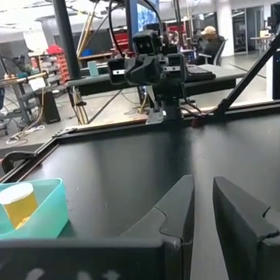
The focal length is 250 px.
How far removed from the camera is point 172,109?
2.328 feet

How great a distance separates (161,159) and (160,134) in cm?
12.3

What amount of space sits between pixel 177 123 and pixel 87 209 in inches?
12.97

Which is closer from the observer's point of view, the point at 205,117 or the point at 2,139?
the point at 205,117

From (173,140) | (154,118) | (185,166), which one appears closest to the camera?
(185,166)

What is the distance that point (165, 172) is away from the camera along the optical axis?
44.9cm

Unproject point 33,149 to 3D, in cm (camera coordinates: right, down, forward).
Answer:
(-26.6, 2.5, 69.2)

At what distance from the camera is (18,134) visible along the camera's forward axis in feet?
11.719

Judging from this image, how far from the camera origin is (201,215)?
33.1 cm

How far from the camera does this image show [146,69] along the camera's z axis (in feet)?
1.748

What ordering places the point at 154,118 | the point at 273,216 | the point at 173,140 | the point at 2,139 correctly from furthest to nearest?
the point at 2,139 → the point at 154,118 → the point at 173,140 → the point at 273,216

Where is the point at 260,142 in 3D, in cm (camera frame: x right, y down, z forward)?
(23.4, 0.5, 45.7)

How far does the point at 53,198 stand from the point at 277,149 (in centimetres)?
37.8

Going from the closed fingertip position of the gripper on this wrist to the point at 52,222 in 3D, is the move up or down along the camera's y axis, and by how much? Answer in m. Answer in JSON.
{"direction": "down", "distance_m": 0.095}

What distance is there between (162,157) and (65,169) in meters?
0.206

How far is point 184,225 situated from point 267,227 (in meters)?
0.021

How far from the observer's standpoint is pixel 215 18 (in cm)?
353.0

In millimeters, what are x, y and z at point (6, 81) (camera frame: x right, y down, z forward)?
(-1801, -806, 3781)

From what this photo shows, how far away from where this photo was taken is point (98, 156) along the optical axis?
0.572 metres

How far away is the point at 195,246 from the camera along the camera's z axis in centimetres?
28.9

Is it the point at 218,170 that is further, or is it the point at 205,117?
the point at 205,117

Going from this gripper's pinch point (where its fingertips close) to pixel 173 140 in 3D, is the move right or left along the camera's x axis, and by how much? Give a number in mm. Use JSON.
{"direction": "right", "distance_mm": 47}

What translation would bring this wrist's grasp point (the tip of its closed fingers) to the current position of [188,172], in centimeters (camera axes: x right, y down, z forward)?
(5.7, 3.6, 32.4)

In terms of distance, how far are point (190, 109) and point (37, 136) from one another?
2970 millimetres

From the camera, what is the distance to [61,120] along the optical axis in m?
3.747

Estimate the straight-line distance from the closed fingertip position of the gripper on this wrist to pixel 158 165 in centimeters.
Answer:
37.0

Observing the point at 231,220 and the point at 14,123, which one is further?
the point at 14,123
